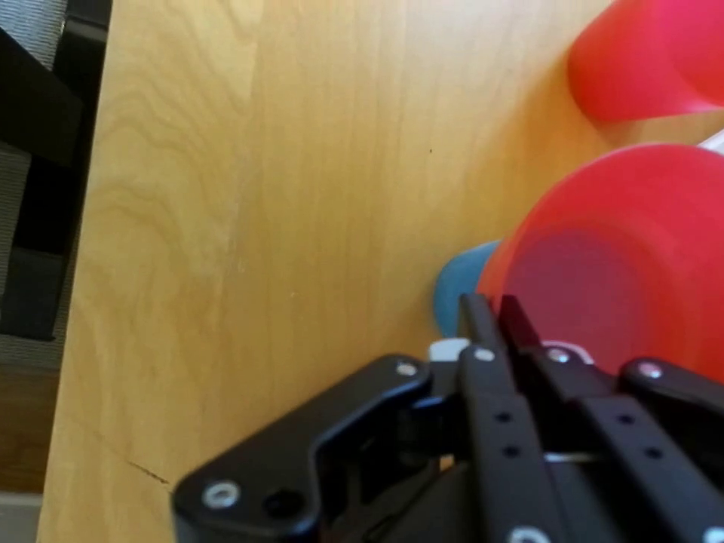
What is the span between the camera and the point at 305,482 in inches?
3.50

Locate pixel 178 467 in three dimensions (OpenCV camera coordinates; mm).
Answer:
(-90, 97, 277)

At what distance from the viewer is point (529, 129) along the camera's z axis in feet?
0.996

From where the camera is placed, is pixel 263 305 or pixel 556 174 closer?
pixel 263 305

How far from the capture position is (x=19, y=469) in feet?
3.317

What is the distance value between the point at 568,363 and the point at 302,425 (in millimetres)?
62

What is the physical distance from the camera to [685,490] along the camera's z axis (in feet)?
0.246

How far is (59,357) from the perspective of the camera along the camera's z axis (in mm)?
1006

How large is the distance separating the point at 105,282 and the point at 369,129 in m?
0.149

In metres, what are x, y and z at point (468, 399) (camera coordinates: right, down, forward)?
(0.020, 0.024, 0.102)

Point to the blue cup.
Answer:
(457, 289)

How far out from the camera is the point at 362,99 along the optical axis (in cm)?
28.5

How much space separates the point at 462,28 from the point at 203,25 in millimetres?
132

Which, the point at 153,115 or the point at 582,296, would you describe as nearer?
the point at 582,296

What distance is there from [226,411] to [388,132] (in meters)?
0.164

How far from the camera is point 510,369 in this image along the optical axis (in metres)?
0.120

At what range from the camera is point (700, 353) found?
0.675ft

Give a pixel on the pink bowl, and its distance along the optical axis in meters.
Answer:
[722,264], 0.195 meters

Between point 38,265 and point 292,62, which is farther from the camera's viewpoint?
point 38,265

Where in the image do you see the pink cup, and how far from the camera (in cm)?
(683, 60), 23.7 cm
